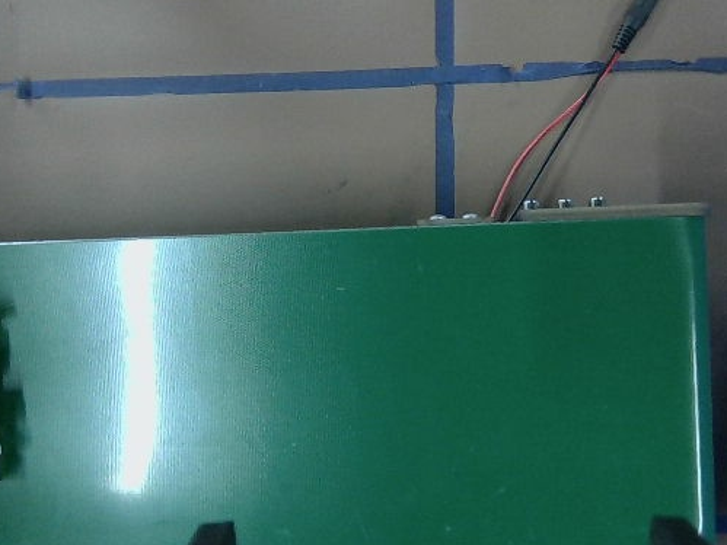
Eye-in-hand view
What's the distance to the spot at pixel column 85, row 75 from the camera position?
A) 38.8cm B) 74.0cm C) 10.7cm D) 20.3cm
A
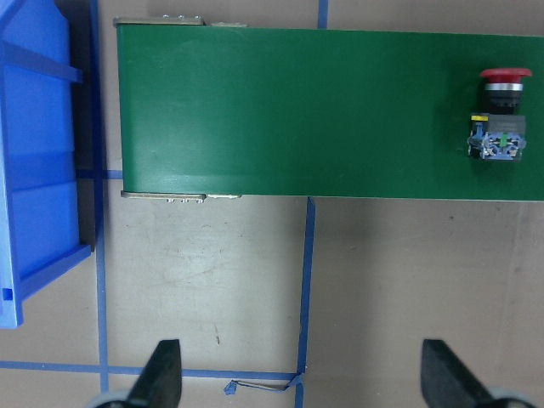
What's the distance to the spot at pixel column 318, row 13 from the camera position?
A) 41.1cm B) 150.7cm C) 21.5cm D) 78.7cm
A
